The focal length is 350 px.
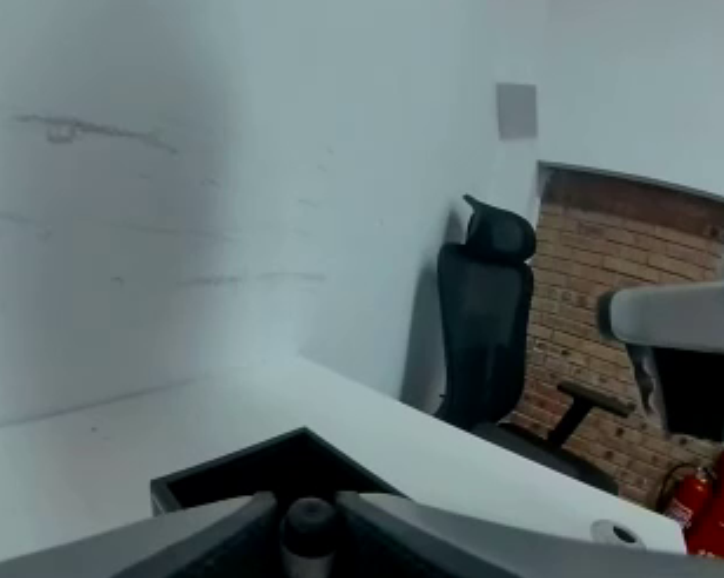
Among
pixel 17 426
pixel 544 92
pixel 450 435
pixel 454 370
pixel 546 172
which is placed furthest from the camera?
pixel 546 172

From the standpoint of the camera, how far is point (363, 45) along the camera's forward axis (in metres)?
0.56

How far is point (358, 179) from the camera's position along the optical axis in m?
0.63

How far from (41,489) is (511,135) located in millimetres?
1627

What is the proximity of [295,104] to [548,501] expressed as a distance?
0.57 meters

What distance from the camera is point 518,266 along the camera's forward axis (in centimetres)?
118.0

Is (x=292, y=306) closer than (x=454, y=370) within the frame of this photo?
Yes

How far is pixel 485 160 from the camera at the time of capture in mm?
1263

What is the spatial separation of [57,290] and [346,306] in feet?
1.62

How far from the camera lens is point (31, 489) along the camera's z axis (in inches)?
6.71

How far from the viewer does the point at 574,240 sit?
1.45 metres

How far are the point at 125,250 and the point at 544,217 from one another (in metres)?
1.62

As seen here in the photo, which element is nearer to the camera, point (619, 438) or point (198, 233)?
point (198, 233)

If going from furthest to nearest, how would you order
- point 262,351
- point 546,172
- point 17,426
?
point 546,172 > point 262,351 > point 17,426

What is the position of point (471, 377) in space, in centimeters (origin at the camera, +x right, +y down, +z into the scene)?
(32.1, 25.0, 100.7)

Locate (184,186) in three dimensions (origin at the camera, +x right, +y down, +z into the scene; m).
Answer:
(-0.189, -0.116, 0.352)

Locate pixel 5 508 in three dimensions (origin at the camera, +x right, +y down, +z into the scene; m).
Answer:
(-0.246, 0.152, 0.144)

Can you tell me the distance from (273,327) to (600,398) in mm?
1067

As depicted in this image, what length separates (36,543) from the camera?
0.438 ft

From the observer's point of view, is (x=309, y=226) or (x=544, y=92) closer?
(x=309, y=226)

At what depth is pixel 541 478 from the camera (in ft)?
1.18

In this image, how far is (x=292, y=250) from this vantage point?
1.708 ft

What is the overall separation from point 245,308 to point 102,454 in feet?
0.87
